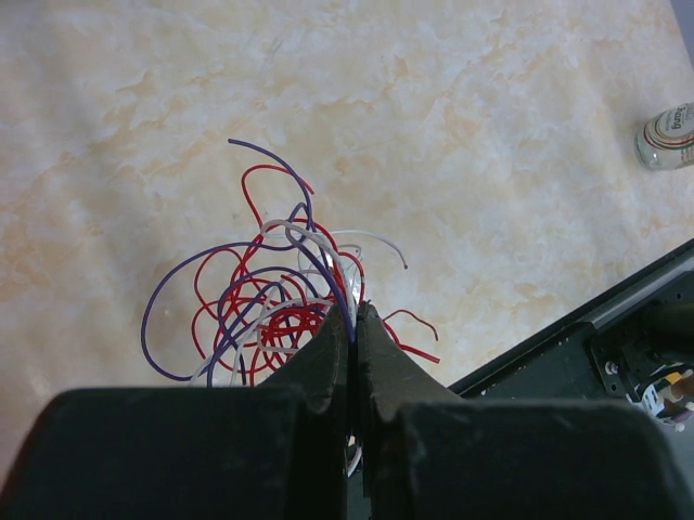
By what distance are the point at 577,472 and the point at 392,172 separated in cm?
34.8

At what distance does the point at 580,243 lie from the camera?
440 millimetres

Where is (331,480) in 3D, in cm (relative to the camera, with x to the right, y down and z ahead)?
(-0.3, 3.2, 6.1)

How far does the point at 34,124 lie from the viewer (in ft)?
0.889

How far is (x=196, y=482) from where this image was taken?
0.030 metres

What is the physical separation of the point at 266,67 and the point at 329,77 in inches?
2.06

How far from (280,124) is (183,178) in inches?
3.38

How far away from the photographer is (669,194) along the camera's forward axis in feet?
1.646

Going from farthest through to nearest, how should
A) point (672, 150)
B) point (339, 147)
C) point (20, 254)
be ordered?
point (672, 150) > point (339, 147) > point (20, 254)

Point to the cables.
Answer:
[270,295]

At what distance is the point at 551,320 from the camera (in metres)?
0.417

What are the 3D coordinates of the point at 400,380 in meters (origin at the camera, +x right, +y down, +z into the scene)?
(0.009, 0.023, 0.081)

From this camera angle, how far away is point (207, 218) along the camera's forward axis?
1.003 ft

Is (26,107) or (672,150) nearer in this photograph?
(26,107)

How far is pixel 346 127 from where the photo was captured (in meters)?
0.353

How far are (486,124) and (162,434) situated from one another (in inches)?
16.85

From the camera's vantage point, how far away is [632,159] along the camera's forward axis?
0.482 meters
